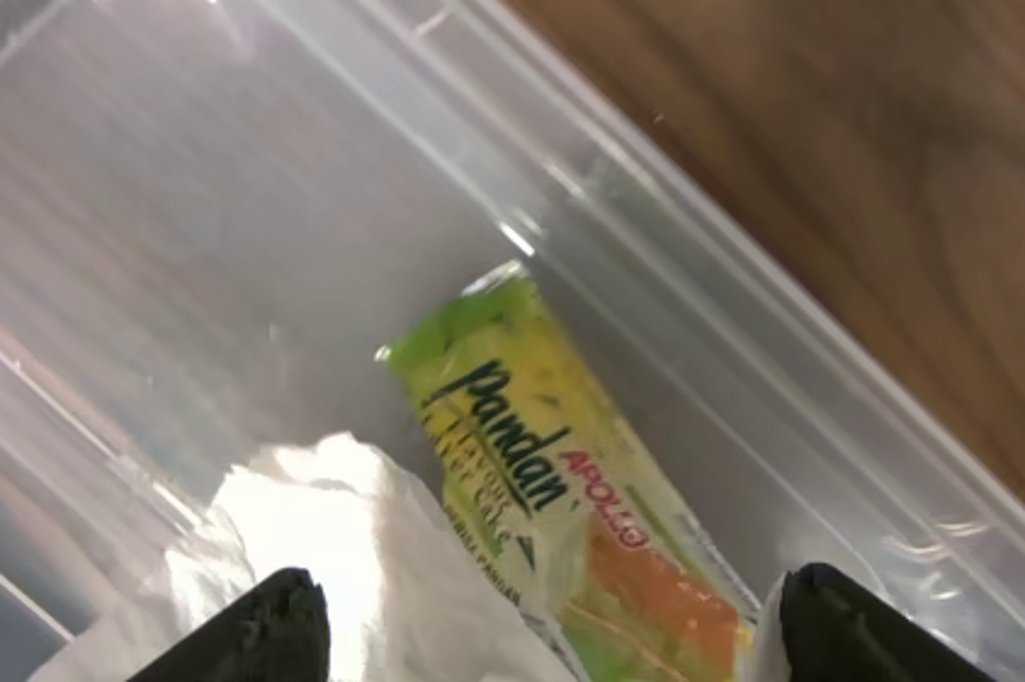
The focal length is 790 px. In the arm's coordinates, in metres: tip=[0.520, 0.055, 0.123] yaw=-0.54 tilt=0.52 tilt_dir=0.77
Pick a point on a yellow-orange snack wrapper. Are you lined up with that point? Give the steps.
Yellow-orange snack wrapper: pixel (579, 508)
Where the gripper would land: (486, 491)
Gap right in the image ≈ 0.020 m
Gap up in the image ≈ -0.003 m
Image right, in the arm's axes = (cos(yaw), sin(yaw)) = (cos(-0.54), sin(-0.54)) = (0.858, -0.514)
Image up, in the arm's axes = (-sin(yaw), cos(yaw)) = (0.514, 0.858)
Move = gap right × image right + gap up × image up = 0.020 × (0.858, -0.514) + (-0.003) × (0.514, 0.858) = (0.016, -0.013) m
Goal = tip + move = (0.520, 0.055) + (0.016, -0.013) = (0.536, 0.042) m
Distance to move = √(0.016² + (-0.013)²) = 0.021 m
Lined up (within 0.02 m)? 0.021 ≥ 0.02, so no
